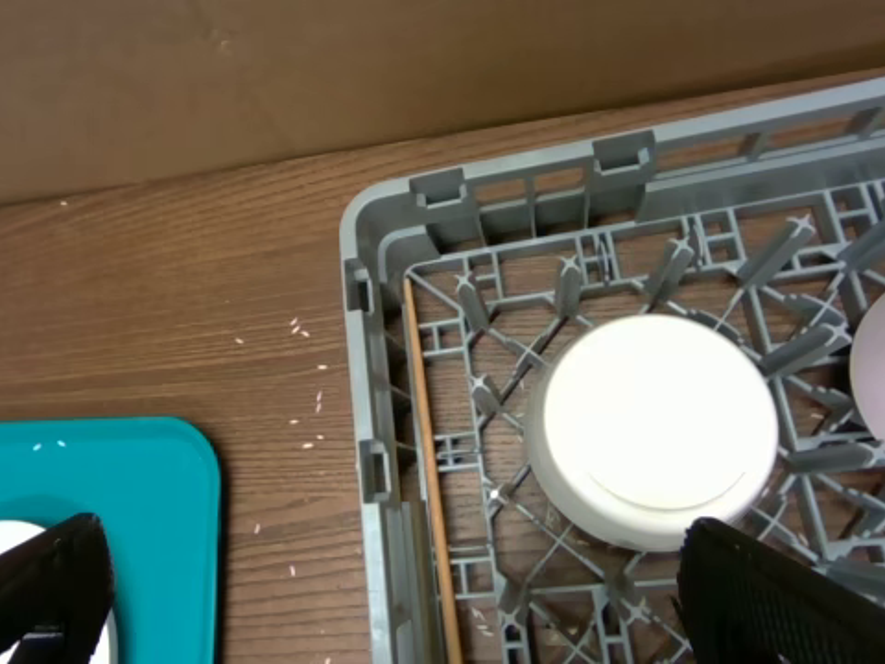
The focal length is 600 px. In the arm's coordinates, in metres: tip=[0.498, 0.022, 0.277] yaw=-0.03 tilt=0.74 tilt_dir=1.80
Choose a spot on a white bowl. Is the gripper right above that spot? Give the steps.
White bowl: at (649, 417)
Going straight down, the gripper lands at: (499, 514)
Offset right in the image ≈ 0.074 m
Offset up in the image ≈ 0.043 m
Image right, in the arm's axes = (cos(yaw), sin(yaw)) = (cos(-0.03), sin(-0.03)) = (1.000, -0.030)
Image up, in the arm's axes = (-sin(yaw), cos(yaw)) = (0.030, 1.000)
Move = offset right × image right + offset up × image up = 0.074 × (1.000, -0.030) + 0.043 × (0.030, 1.000) = (0.075, 0.041) m
New position = tip + move = (0.498, 0.022) + (0.075, 0.041) = (0.573, 0.063) m
Length of the move = √(0.075² + 0.041²) = 0.085 m
Lined up (within 0.02 m)? 0.085 ≥ 0.02, so no
